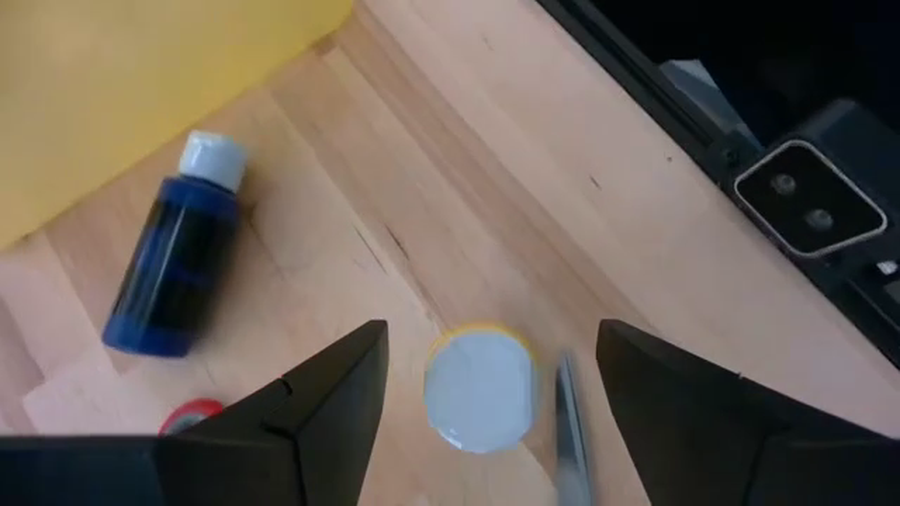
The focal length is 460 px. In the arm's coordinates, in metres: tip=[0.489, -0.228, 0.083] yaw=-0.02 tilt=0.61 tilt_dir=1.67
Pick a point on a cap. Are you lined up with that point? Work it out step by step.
Cap: at (478, 394)
Going straight down, the gripper lands at: (496, 336)
Error right in the picture ~ -0.005 m
Error up in the picture ~ -0.013 m
Picture right, in the arm's axes = (cos(yaw), sin(yaw)) = (cos(-0.02), sin(-0.02)) = (1.000, -0.020)
Picture up, in the arm's axes = (-sin(yaw), cos(yaw)) = (0.020, 1.000)
Move = error right * picture right + error up * picture up = -0.005 * (1.000, -0.020) + (-0.013) * (0.020, 1.000) = (-0.005, -0.013) m
Goal = tip + move = (0.489, -0.228) + (-0.005, -0.013) = (0.484, -0.241) m
Distance to move = sqrt((-0.005)**2 + (-0.013)**2) = 0.014 m
Lined up (within 0.02 m)? 0.014 < 0.02, so yes
